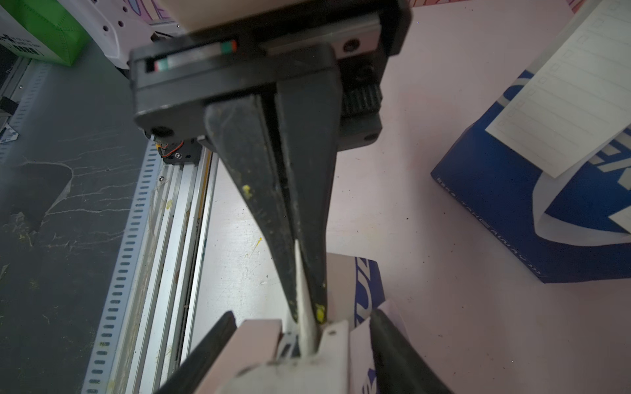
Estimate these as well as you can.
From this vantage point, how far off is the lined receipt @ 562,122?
approx. 19.2 centimeters
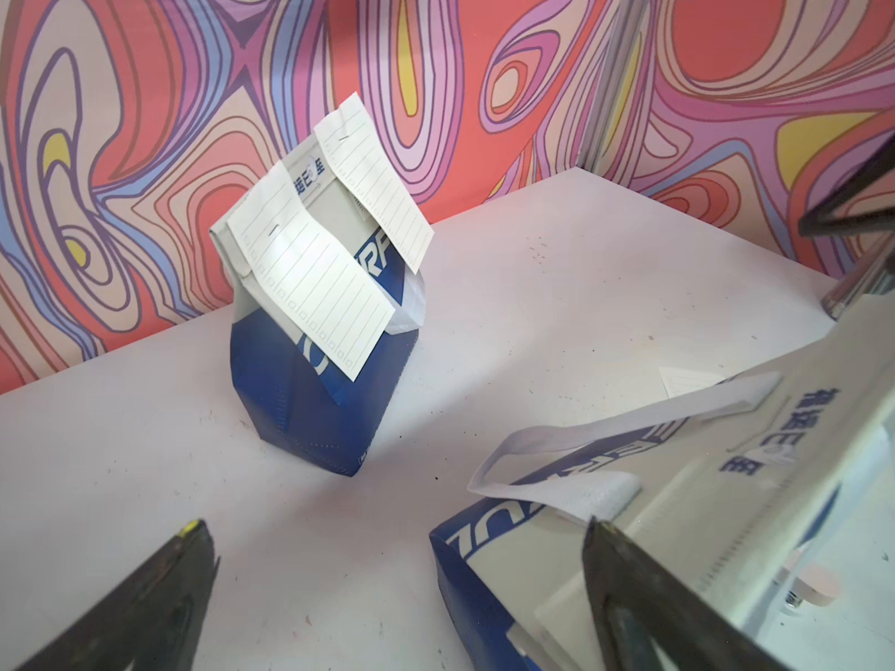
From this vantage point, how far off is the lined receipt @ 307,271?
approx. 26.2 centimeters
